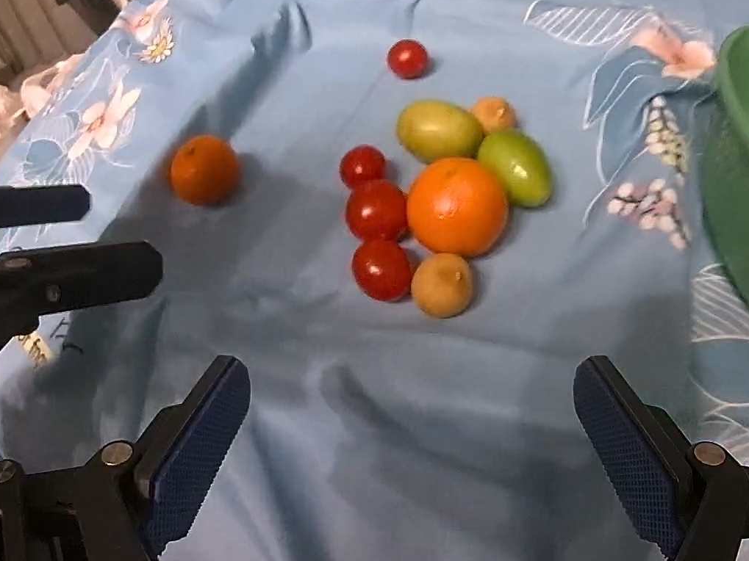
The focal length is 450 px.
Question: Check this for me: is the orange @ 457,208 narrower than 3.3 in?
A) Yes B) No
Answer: A

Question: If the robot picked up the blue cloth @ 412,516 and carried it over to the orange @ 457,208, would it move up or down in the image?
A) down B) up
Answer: B

